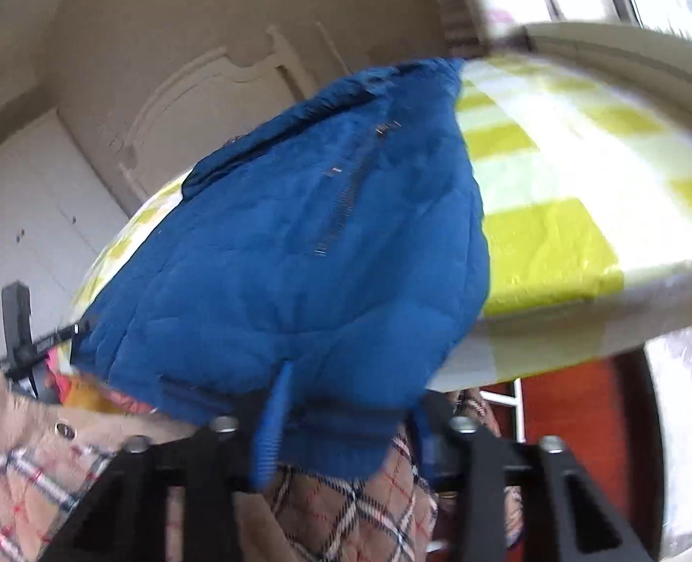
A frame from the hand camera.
Query: whether the spot at pixel (233, 85) is farther from the viewer than the spot at pixel (340, 288)
A) No
B) Yes
Result: B)
Query: distance camera the spot at pixel (468, 111)
A) 14.8 centimeters
B) 23.5 centimeters
Result: B)
Query: Report the depth value at the spot at pixel (202, 367).
A) 23.0 centimeters
B) 7.9 centimeters
C) 13.5 centimeters
D) 4.7 centimeters
Result: C)
Query: does the spot at pixel (311, 359) exceed 20 centimeters in distance from the camera
A) No
B) Yes
Result: A)
